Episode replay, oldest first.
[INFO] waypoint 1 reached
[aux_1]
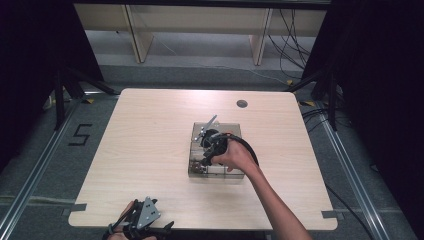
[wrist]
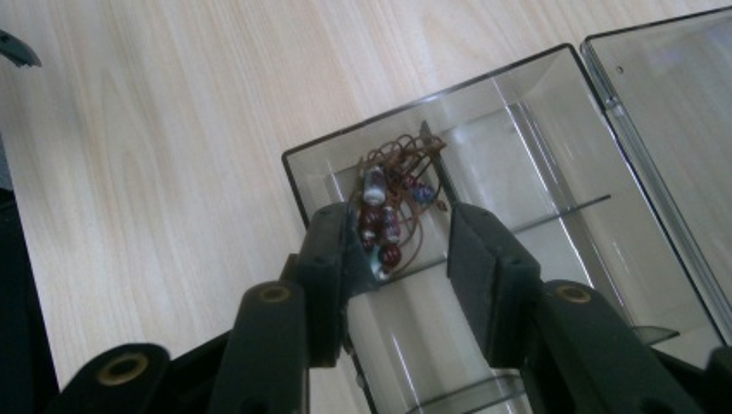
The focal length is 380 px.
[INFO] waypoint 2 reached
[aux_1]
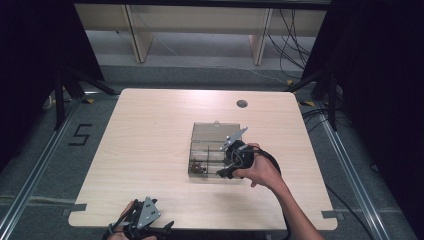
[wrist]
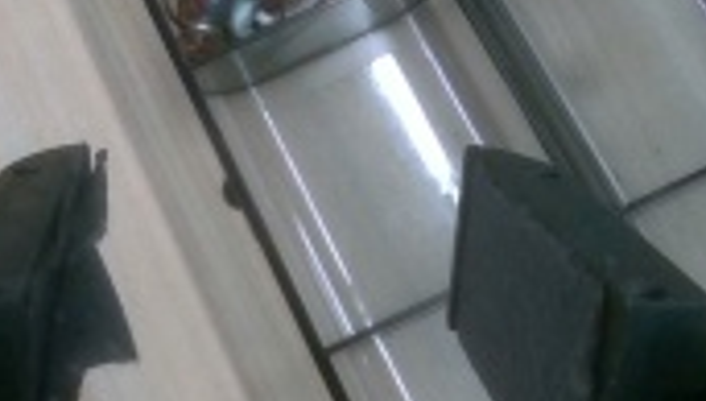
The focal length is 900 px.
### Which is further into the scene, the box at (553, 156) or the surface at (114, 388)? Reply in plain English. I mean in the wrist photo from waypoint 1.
The box at (553, 156), by depth.

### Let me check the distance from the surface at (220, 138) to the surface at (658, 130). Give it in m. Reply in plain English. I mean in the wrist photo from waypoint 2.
About 0.090 m, straight-line.

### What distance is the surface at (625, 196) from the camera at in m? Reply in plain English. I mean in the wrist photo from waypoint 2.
It's roughly 0.194 m from the lens.

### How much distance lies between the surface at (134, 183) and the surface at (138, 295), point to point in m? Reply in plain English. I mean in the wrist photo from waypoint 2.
It comes to 0.024 m.

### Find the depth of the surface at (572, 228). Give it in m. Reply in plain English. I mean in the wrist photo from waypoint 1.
Somewhere near 0.175 m.

